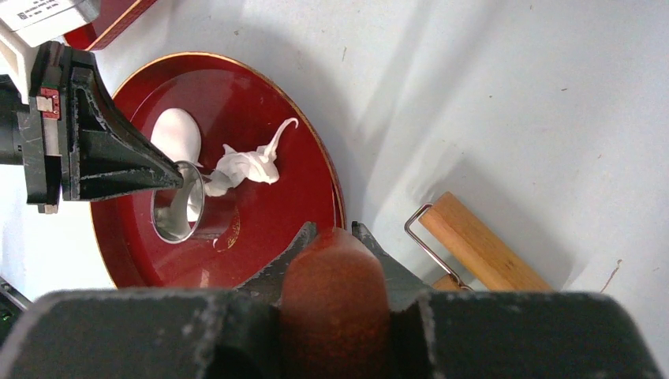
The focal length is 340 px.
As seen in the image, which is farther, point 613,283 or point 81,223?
point 81,223

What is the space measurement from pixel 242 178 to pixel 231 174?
1.1cm

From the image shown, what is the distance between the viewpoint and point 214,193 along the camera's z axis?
0.303m

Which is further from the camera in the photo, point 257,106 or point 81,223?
point 81,223

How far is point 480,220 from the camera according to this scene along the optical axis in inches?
9.05

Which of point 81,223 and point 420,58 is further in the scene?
point 81,223

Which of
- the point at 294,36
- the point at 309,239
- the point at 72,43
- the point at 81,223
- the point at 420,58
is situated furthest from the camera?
the point at 81,223

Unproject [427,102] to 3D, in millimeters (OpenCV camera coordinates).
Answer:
(65, -64, 245)

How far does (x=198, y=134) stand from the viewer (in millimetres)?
324

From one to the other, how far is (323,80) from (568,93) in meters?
0.170

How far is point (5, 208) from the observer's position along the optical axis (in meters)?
0.489

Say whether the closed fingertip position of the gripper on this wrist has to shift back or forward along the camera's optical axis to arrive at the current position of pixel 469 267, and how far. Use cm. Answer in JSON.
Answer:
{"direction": "forward", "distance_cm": 7.9}

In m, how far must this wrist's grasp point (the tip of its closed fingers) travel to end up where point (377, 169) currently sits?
0.126

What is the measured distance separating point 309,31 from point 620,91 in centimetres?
21.5

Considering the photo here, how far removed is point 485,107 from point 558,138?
5.0 centimetres

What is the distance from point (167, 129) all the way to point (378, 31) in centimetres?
22.0

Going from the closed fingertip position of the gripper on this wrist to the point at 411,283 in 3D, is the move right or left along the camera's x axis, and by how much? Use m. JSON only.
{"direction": "right", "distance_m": 0.019}

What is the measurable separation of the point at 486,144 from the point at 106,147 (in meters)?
0.274

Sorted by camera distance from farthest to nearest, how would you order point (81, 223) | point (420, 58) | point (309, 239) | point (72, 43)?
point (81, 223)
point (72, 43)
point (420, 58)
point (309, 239)

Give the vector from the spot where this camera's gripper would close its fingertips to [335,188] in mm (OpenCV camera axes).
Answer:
(-1, -19, 112)

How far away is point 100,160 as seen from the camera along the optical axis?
0.253m

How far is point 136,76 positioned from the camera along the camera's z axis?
12.31 inches

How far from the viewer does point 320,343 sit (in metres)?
0.056

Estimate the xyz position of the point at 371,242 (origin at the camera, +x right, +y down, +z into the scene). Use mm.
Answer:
(12, 18, 121)

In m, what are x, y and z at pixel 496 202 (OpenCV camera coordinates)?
(0.112, 0.008, 0.237)

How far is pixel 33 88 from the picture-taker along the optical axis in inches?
7.54

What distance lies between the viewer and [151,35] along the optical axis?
334mm
